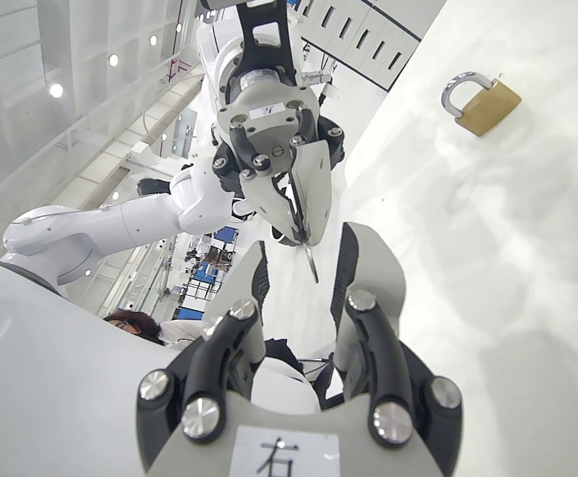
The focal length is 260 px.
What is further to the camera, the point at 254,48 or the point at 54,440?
the point at 54,440

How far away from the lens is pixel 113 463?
0.283 meters

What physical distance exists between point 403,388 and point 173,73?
296.14 inches

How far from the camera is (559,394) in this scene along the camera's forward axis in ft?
0.438

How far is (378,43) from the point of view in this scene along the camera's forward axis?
1.609m

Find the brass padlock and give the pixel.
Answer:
(481, 106)

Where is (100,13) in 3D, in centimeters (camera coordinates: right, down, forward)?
(-284.2, -339.4, 356.4)

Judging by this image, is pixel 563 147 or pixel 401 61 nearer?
pixel 563 147

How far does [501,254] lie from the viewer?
0.640 ft

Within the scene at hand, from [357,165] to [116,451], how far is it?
0.571m

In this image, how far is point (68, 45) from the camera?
335.0 cm

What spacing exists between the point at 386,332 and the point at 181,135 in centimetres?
681.6

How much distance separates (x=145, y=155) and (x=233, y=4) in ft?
20.436

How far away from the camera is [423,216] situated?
289 millimetres

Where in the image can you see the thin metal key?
(312, 266)

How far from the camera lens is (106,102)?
4.536 metres

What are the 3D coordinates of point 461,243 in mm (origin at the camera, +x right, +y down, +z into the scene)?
(159, 4, 233)

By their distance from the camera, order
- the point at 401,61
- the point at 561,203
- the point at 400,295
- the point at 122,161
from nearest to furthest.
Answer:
the point at 400,295
the point at 561,203
the point at 401,61
the point at 122,161

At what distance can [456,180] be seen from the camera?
0.854 ft
